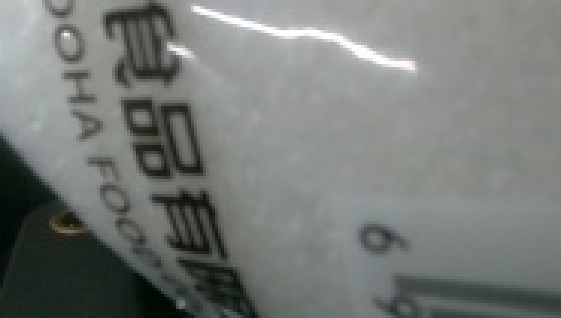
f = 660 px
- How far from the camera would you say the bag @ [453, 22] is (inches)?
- 1.9in
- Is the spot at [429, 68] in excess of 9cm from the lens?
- nope
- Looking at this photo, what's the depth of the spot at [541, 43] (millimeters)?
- 47mm
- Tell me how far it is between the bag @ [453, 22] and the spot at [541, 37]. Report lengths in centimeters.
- 0.6cm
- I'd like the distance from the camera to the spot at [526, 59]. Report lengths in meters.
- 0.048m
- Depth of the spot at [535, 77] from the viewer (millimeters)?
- 48mm
